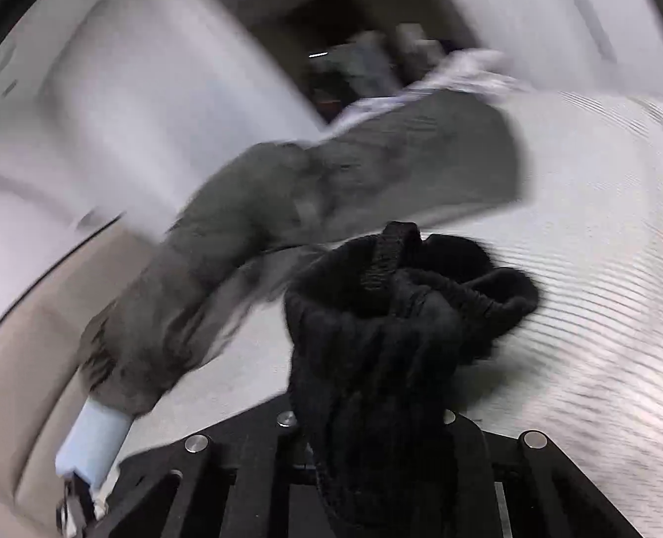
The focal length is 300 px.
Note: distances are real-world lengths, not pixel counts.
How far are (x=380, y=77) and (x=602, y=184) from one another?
3.25 meters

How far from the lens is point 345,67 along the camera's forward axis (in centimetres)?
282.0

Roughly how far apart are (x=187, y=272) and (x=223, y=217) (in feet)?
0.58

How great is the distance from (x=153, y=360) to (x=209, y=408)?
1.086ft

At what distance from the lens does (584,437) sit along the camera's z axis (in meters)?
0.12

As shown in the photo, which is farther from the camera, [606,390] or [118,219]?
[118,219]

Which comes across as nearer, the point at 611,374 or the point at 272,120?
the point at 611,374

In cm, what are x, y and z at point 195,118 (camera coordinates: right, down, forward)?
(-80.0, -86.8, 148.1)

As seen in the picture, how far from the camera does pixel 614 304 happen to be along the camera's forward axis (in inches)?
6.77

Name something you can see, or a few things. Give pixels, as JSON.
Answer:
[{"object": "pale-blue pillow", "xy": [94, 444]}]

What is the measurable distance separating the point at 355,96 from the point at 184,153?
214.2 centimetres

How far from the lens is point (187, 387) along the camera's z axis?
2.172 ft

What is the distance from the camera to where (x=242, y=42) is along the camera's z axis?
1.26 meters

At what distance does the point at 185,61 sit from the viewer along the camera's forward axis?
1.30 meters

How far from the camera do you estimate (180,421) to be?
0.55 m

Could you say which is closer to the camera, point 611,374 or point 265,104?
point 611,374

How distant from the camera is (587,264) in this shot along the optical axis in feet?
0.73

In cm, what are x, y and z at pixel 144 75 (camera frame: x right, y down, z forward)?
(-117.4, -118.3, 132.3)
